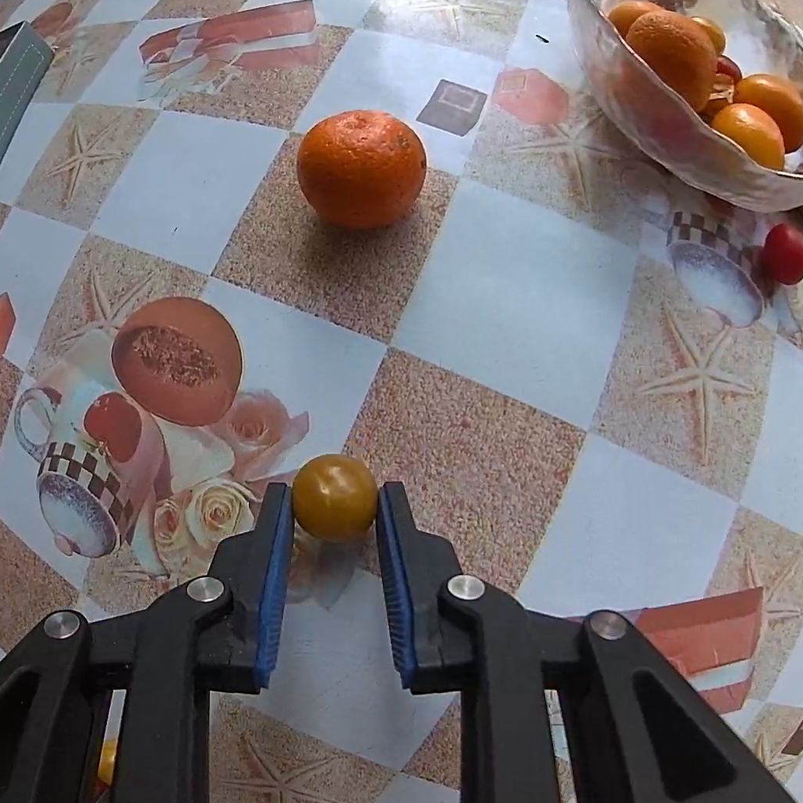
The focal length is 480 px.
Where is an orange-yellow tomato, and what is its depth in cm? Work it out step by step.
Pixel: (333, 487)
Edge pixels: (334, 454), (334, 541)
Apparent size = 541 - 454 = 87 px
Actual size ≈ 2.2 cm
Depth = focal length · actual size / apparent size = 480 · 2.2 / 87 = 12.1 cm
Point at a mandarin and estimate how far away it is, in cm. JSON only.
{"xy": [358, 161], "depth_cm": 12.0}
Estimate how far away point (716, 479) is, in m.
0.115
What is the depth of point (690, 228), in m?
0.128
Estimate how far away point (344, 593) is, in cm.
13.3
